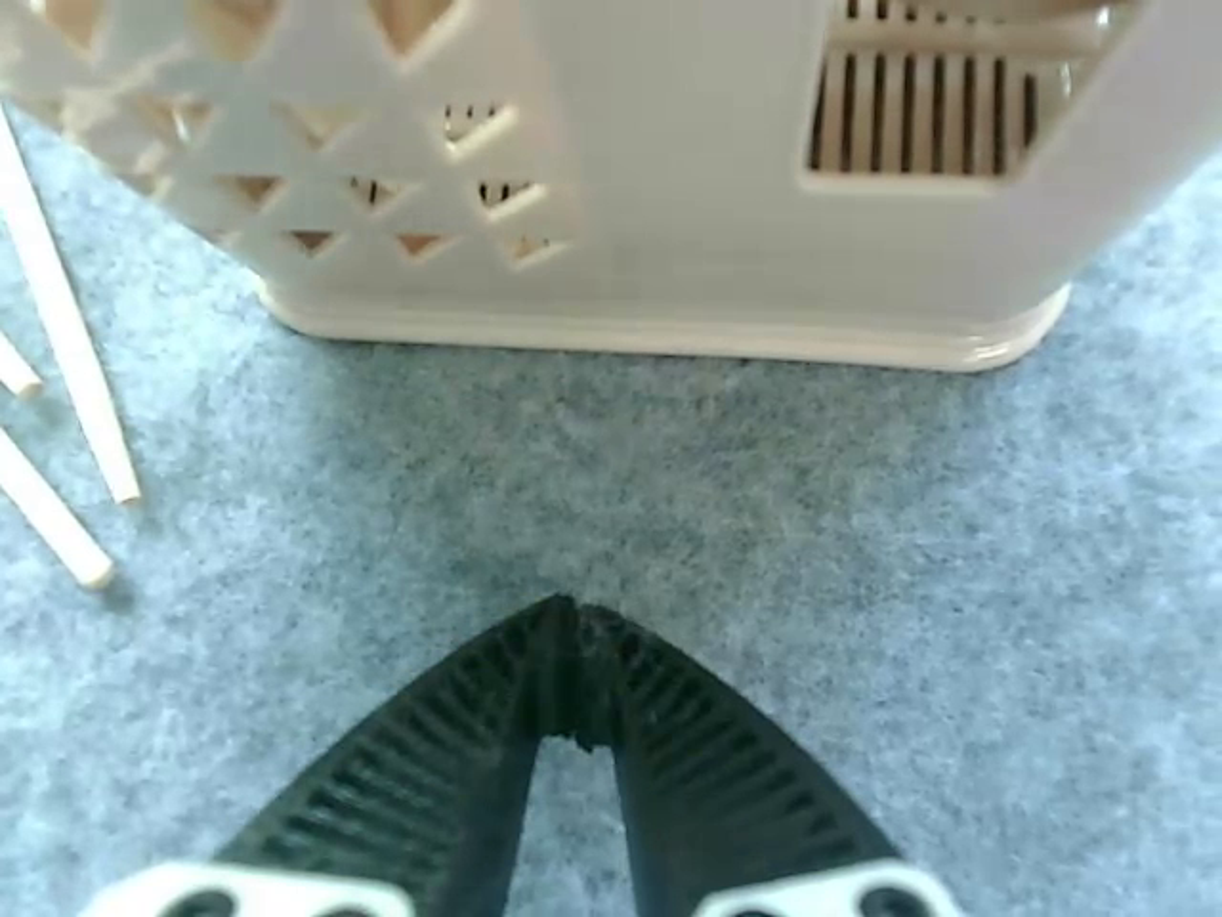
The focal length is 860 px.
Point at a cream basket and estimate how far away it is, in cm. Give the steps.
Location: (650, 172)
Opposite edges: (126, 185), (1177, 185)
Span in the image = 1177 - 126 = 1051 px
Real span ~ 12.4 cm
Depth = focal length * real span / span in the image = 860 * 12.4 / 1051 = 10.1 cm
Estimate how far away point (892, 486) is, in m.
0.14
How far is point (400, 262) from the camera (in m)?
0.13
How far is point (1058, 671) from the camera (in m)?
0.14
